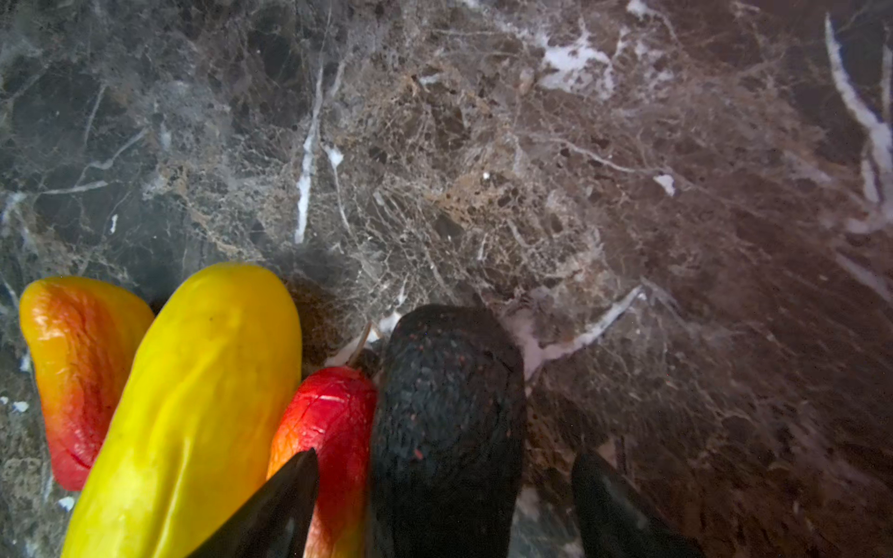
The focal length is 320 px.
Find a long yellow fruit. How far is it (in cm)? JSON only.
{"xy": [215, 375], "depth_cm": 9.3}
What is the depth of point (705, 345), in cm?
11.2
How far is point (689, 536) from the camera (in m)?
0.105
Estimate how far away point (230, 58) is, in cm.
16.4
